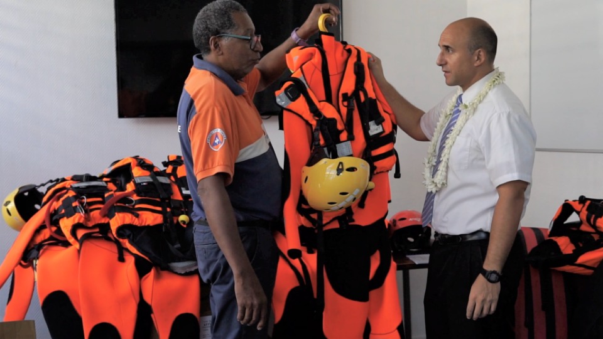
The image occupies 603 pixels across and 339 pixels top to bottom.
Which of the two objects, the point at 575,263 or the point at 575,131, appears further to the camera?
the point at 575,131

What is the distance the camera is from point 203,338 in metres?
2.39

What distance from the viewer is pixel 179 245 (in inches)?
92.7

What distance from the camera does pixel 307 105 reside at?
192cm

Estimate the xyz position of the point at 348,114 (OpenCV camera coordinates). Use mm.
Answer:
(163, -189, 1979)

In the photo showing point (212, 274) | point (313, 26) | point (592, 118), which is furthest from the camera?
point (592, 118)

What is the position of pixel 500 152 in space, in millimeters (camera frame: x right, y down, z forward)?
(586, -51, 1689)

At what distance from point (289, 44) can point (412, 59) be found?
1322 millimetres

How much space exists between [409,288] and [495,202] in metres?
1.32

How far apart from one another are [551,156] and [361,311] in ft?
4.50

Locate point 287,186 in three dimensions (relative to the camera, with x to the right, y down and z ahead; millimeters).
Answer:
(-45, 57, 1900)

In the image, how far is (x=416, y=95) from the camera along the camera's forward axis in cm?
331

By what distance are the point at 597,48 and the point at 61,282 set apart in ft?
8.13

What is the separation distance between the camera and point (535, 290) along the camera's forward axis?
241 cm

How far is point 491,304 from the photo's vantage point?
1.70 m

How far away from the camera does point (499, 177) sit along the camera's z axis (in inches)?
66.3

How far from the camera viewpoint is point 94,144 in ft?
9.62

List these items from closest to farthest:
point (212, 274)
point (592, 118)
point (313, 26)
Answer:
point (212, 274) → point (313, 26) → point (592, 118)

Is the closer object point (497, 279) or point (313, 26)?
point (497, 279)

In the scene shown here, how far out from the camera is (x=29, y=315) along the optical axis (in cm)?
289

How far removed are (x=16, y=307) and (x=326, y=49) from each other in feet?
5.32

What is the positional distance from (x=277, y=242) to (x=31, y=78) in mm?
1534

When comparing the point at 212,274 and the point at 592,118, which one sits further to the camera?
the point at 592,118
